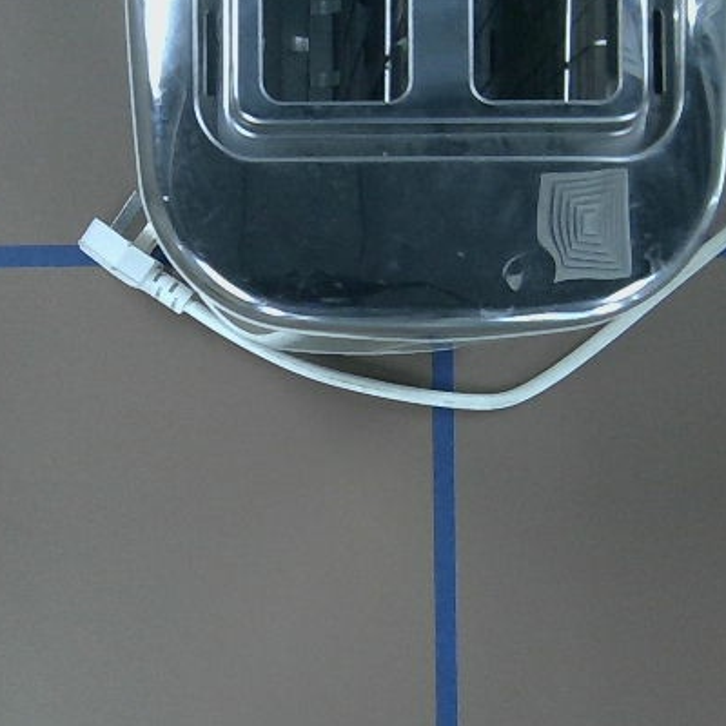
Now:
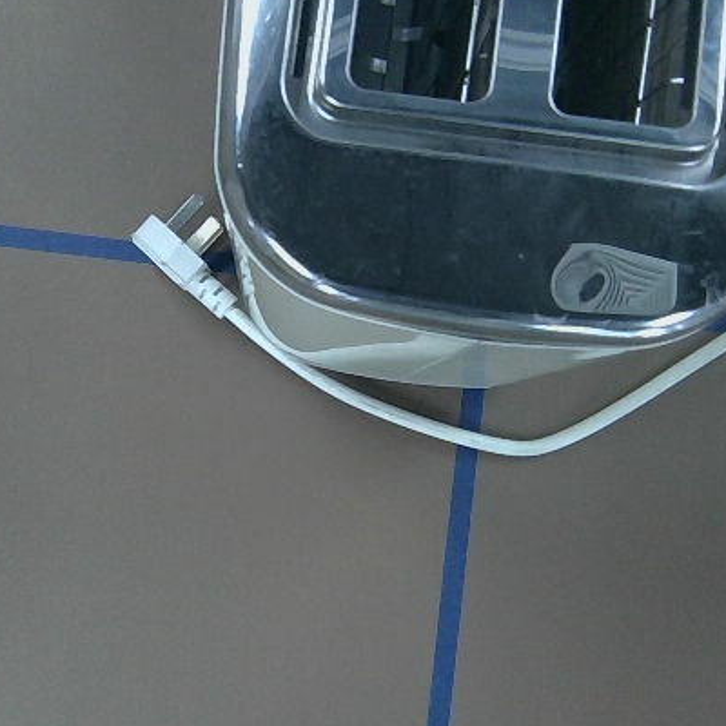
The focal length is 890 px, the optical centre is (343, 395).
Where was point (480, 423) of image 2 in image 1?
[452, 382]
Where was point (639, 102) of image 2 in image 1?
[567, 64]
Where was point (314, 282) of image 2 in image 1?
[258, 305]
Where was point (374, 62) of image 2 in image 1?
[296, 41]
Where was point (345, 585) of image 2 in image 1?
[341, 558]
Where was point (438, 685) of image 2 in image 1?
[443, 640]
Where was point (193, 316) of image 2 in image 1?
[152, 313]
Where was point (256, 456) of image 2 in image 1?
[236, 444]
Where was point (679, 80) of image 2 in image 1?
[603, 42]
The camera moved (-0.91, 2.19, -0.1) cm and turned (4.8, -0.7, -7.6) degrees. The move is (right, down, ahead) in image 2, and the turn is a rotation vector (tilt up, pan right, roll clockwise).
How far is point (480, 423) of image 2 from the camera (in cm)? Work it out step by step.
Same point in image 1: (452, 382)
Lens distortion: small
Corrected for the turn = (452, 382) rotated by (-4.8, 0.7, 7.6) degrees = (459, 472)
Disparity in y = 472 - 423 = 49 px
Pixels from centre = 472 - 395 = 77 px
Depth = (focal length · move down - pixels from centre · move ahead) / disparity = (890 · 2.19 - 77 · (-0.1)) / 49 = (1949.1 - (-7.7)) / 49 = 1956.8 / 49 = 39.9 cm
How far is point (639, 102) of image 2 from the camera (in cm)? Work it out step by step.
Same point in image 1: (567, 64)
Lens distortion: small
Corrected for the turn = (567, 64) rotated by (-4.8, 0.7, 7.6) degrees = (609, 177)
Disparity in y = 177 - 102 = 75 px
Pixels from centre = 177 - 395 = -218 px
Depth = (focal length · move down - pixels from centre · move ahead) / disparity = (890 · 2.19 - (-218) · (-0.1)) / 75 = (1949.1 - 21.8) / 75 = 1927.3 / 75 = 25.7 cm
